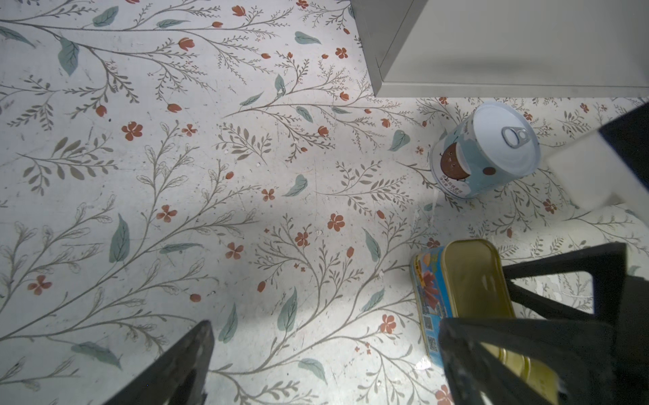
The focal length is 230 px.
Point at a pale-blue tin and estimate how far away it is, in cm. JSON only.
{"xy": [484, 151], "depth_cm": 20.1}
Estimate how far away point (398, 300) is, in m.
0.210
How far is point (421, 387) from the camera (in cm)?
19.3
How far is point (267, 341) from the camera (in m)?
0.179
